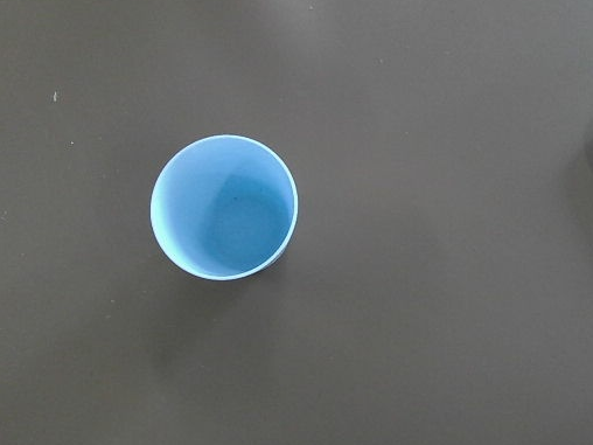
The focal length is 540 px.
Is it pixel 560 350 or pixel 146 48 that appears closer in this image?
pixel 560 350

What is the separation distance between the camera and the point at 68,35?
0.402 m

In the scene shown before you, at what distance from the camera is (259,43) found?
0.392 metres

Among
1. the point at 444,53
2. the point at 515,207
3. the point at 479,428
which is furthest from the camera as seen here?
the point at 444,53

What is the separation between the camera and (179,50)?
0.394 metres

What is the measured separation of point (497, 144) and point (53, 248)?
0.310m

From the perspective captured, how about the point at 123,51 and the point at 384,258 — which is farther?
the point at 123,51

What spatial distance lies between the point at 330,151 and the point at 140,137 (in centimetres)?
13.3

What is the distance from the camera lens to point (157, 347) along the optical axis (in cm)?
35.6

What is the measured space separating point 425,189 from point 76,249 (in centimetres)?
23.9

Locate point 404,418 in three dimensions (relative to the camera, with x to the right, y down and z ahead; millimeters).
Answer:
(68, 124, 338)

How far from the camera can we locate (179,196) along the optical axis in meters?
0.314

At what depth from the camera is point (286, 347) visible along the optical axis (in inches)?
13.82

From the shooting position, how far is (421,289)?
352mm

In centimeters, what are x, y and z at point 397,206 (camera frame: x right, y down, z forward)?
(6.8, -1.1, 36.4)

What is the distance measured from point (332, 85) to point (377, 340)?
0.582 feet

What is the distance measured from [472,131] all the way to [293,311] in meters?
0.172

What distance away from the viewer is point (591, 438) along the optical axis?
32.8 centimetres

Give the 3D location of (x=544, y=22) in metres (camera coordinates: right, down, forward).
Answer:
(0.175, -0.141, 0.381)

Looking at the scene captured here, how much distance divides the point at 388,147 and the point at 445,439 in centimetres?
19.4

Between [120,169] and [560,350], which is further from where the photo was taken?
[120,169]

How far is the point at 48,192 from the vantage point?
0.381 metres

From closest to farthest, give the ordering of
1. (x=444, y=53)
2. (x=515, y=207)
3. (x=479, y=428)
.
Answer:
(x=479, y=428) < (x=515, y=207) < (x=444, y=53)
